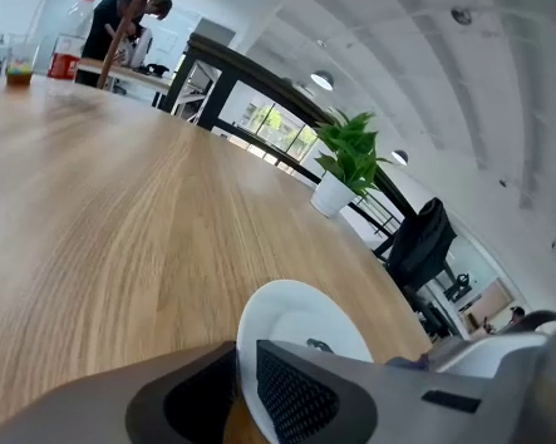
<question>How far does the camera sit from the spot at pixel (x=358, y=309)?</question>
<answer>245mm</answer>
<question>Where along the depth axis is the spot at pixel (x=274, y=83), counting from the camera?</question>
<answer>591mm</answer>
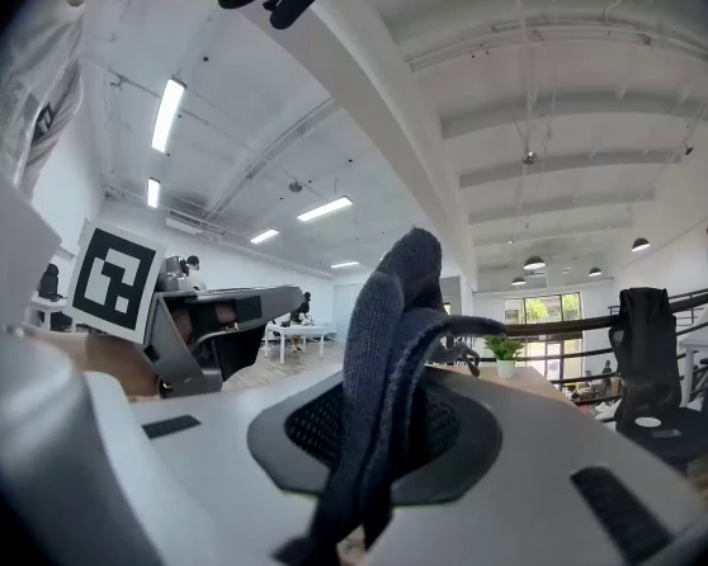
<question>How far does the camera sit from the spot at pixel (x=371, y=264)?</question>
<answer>6367mm</answer>
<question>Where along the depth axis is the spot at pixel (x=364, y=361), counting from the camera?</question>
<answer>77mm</answer>
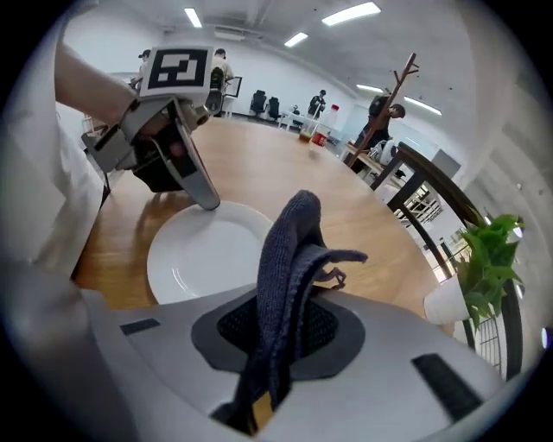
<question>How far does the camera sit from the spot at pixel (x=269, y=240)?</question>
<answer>82mm</answer>
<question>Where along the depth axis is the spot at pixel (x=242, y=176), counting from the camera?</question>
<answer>245mm</answer>
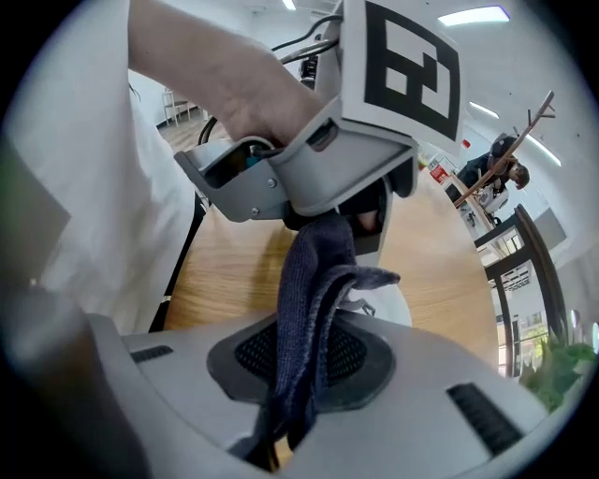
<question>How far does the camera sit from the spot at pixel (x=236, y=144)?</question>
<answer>84mm</answer>
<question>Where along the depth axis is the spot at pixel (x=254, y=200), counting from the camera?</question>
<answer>98mm</answer>
